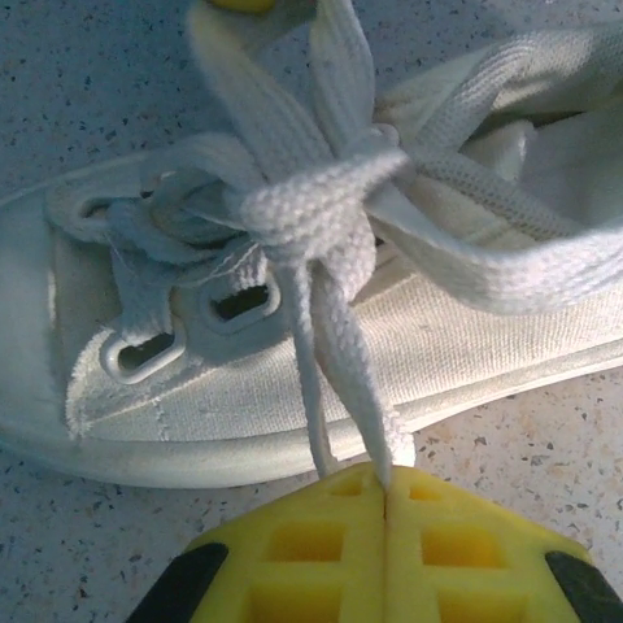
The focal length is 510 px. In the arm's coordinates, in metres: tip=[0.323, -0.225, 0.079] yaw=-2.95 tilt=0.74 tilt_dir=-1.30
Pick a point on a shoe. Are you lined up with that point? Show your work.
Shoe: at (256, 304)
Where the gripper would land if it went straight down: (403, 476)
Gap right in the picture ≈ -0.029 m
Gap up in the picture ≈ 0.038 m
Picture right, in the arm's axes = (cos(yaw), sin(yaw)) = (cos(-2.95), sin(-2.95)) = (-0.982, -0.190)
Picture up, in the arm's axes = (-sin(yaw), cos(yaw)) = (0.190, -0.982)
Move = gap right × picture right + gap up × picture up = -0.029 × (-0.982, -0.190) + 0.038 × (0.190, -0.982) = (0.036, -0.032) m
Goal = tip + move = (0.323, -0.225) + (0.036, -0.032) = (0.359, -0.257) m
Distance to move = √(0.036² + (-0.032)²) = 0.048 m
Lined up (within 0.02 m)? 0.048 ≥ 0.02, so no
